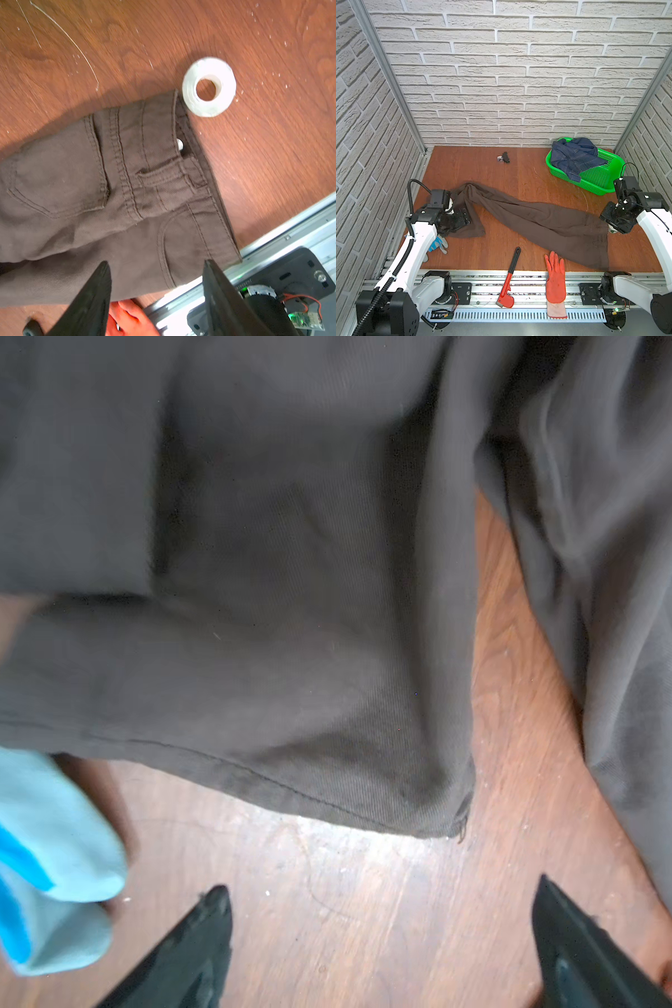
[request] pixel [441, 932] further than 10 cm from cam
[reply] yes
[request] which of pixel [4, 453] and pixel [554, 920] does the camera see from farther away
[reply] pixel [4, 453]
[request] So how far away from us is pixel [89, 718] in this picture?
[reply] 15 cm
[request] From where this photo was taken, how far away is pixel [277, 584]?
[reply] 16 cm
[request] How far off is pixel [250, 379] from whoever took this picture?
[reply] 15 cm
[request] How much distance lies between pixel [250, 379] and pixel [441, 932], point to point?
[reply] 28 cm
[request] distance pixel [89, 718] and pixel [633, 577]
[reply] 23 cm
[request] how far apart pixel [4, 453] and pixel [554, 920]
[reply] 20 cm
